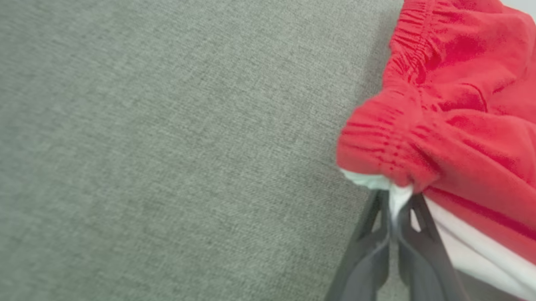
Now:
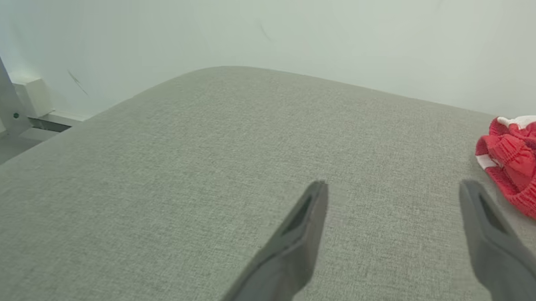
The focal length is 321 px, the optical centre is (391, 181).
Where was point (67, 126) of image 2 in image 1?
out of view
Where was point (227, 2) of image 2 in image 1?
out of view
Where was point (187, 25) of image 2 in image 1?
out of view
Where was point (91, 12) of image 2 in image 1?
out of view
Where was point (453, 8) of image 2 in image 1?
out of view
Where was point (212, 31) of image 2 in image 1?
out of view
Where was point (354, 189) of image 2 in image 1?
[300, 25]
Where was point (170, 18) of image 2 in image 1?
out of view
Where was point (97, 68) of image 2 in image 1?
out of view
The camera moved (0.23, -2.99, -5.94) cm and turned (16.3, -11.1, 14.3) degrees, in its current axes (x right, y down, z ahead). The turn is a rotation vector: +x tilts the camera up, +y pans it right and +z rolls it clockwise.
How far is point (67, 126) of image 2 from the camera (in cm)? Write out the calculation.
Match in image 1: out of view, so can't triangulate
Depth by eye ~ 74.9 cm
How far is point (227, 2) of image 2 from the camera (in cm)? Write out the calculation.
Match in image 1: out of view, so can't triangulate
Depth by eye ~ 58.7 cm
